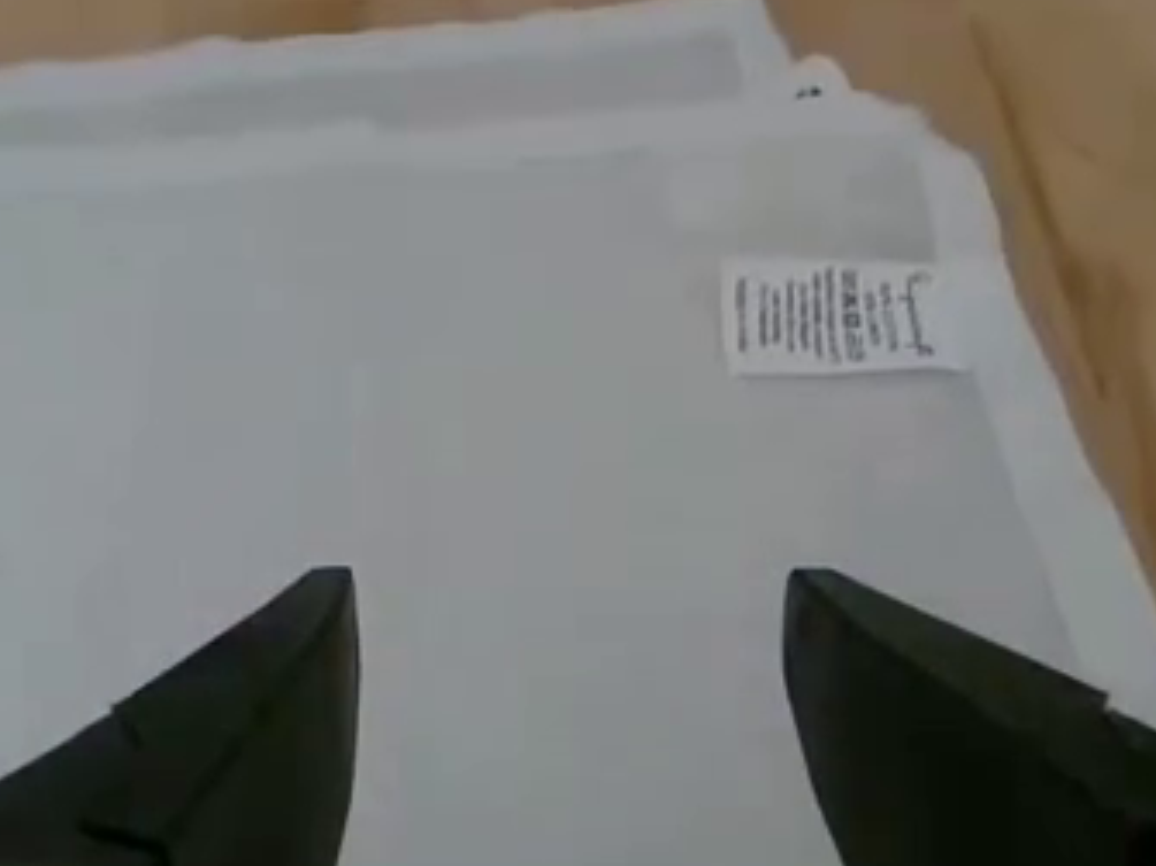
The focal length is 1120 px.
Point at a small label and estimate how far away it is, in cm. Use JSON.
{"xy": [847, 319], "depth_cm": 22.3}
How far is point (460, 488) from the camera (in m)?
0.207
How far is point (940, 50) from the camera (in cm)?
25.8
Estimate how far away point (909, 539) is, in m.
0.200
